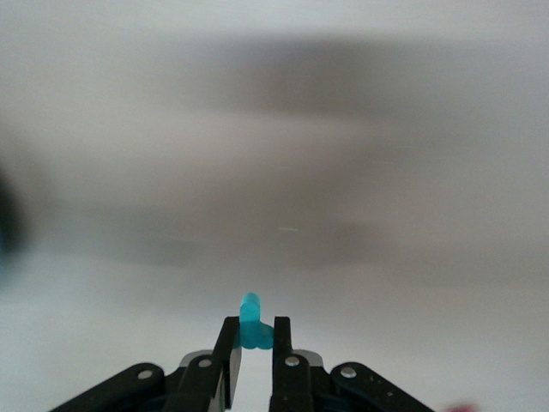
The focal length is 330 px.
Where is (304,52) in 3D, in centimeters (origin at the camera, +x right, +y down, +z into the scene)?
(1.3, -7.7, 16.1)

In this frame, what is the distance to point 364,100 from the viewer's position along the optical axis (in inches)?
6.75

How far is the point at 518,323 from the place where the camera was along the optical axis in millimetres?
246

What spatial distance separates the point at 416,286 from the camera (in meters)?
0.234

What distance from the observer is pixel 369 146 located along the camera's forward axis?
0.603ft

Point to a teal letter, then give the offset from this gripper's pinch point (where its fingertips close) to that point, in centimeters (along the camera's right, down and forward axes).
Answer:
(251, 322), offset (-0.2, -1.0, -0.9)

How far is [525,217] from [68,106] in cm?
27.4

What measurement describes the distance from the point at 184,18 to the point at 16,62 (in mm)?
93

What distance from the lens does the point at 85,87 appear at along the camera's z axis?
17.5 cm

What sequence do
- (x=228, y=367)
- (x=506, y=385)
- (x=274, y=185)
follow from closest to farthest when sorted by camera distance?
(x=228, y=367) < (x=274, y=185) < (x=506, y=385)

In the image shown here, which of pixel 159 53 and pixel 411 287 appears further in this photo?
pixel 411 287

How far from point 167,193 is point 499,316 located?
0.252 metres

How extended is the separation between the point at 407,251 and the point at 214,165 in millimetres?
136

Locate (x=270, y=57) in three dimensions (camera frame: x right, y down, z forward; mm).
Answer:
(-3, -75, 164)

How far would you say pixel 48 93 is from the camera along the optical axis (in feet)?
0.583

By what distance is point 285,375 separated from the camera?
109 millimetres

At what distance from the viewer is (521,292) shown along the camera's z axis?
0.231 m

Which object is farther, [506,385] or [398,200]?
[506,385]
